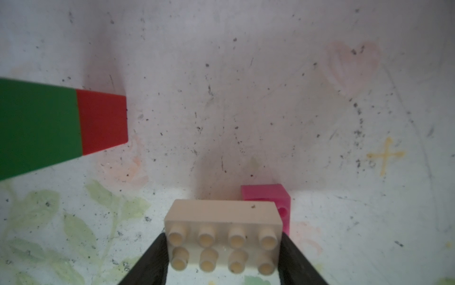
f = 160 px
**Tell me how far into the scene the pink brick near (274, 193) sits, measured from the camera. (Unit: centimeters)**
It's roughly 11.1 centimeters from the lens.

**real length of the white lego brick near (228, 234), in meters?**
0.060 meters or so.

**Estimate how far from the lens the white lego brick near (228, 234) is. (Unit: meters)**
Depth: 0.084 meters.

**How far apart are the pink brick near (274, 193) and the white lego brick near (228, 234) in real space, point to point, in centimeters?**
Around 4.5 centimeters.

